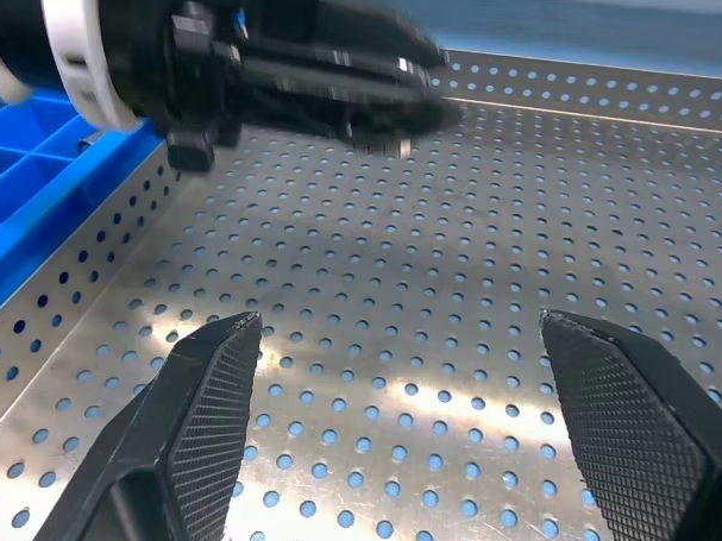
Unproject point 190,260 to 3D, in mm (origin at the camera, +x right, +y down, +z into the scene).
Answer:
(-104, -6, 283)

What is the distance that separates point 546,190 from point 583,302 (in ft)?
0.347

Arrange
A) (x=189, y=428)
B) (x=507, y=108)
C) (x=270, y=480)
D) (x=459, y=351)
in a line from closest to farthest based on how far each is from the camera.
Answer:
(x=189, y=428)
(x=270, y=480)
(x=459, y=351)
(x=507, y=108)

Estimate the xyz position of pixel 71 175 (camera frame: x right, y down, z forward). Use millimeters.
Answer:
(-153, -50, 242)

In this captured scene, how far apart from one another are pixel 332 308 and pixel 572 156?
0.247 meters

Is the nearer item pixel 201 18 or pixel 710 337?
pixel 201 18

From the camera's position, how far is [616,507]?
3.01 inches

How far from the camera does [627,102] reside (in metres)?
0.413

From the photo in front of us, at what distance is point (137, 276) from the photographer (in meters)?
0.273

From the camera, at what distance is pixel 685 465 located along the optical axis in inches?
2.45

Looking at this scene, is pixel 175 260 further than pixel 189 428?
Yes

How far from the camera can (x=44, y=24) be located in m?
0.122

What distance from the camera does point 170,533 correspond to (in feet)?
0.201

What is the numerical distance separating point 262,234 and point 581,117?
309 mm

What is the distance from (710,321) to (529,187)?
14.1cm

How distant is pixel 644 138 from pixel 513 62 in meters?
0.128

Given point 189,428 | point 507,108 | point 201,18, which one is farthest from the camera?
point 507,108

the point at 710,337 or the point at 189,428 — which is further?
the point at 710,337

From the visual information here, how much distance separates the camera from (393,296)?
269mm

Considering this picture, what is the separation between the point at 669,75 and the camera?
392 millimetres

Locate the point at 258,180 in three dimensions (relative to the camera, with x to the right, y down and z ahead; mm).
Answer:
(-75, -66, 342)

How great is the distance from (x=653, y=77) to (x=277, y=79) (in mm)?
384

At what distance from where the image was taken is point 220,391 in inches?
2.99
